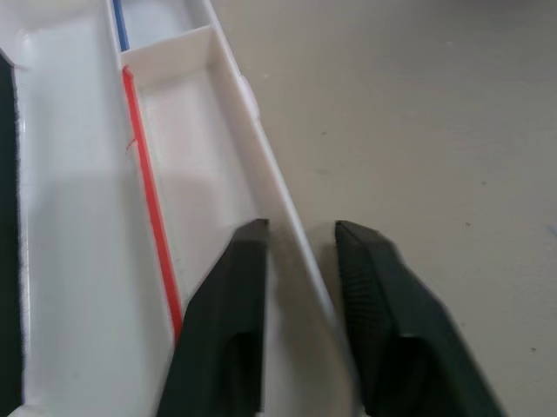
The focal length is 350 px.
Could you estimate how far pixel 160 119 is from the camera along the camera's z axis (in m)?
0.130

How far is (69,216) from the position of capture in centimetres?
11.8

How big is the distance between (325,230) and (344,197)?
0.014 meters

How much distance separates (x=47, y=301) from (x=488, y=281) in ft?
0.447

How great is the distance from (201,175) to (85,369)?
0.224 feet

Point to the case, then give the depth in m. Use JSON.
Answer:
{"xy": [79, 225], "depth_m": 0.116}

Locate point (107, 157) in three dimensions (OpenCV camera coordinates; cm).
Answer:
(-6.2, -1.9, 12.5)

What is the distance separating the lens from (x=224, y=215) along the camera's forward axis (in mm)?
111

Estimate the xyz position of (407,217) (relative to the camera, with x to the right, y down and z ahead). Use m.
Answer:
(0.041, 0.002, 0.109)

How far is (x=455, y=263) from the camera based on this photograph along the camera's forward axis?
104mm

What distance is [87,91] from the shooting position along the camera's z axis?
0.138 m

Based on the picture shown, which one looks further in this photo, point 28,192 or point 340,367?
point 28,192

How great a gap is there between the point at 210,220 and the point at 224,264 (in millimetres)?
39

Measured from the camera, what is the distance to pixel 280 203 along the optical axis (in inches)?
4.38

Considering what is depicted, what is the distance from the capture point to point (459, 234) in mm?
108

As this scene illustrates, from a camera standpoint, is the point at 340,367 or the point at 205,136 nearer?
the point at 340,367

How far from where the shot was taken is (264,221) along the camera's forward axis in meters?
0.097
